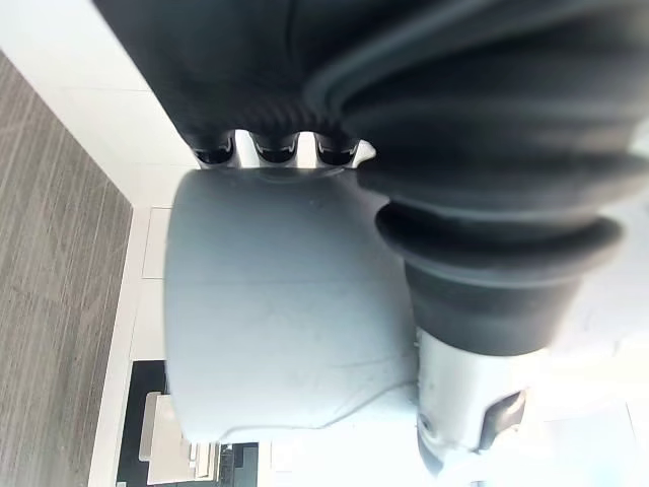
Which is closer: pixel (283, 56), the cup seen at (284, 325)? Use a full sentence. In this photo, of pixel (283, 56) and the cup seen at (284, 325), the one closer to the camera is pixel (283, 56).
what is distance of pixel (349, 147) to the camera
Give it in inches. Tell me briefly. Pixel (349, 147) sits 4.4 in from the camera.
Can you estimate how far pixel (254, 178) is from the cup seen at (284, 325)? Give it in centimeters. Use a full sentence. Between the cup seen at (284, 325) and pixel (254, 178), the distance is 4.9 cm.
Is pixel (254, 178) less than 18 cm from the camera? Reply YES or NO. YES.
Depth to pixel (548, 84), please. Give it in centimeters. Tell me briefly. The camera sees pixel (548, 84) at a depth of 4.7 cm.
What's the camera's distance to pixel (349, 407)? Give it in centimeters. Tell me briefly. The camera is separated from pixel (349, 407) by 8.4 cm.
